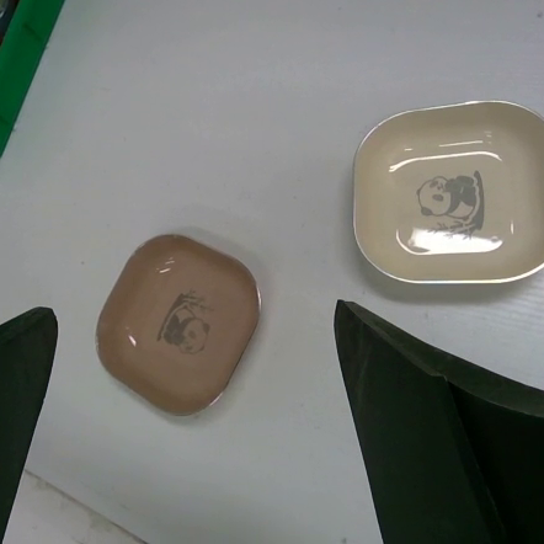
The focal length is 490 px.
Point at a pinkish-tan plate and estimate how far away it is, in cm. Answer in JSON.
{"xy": [177, 321], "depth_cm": 45.5}
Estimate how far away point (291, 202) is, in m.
0.45
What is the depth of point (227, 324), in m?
0.43
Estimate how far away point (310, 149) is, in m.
0.45
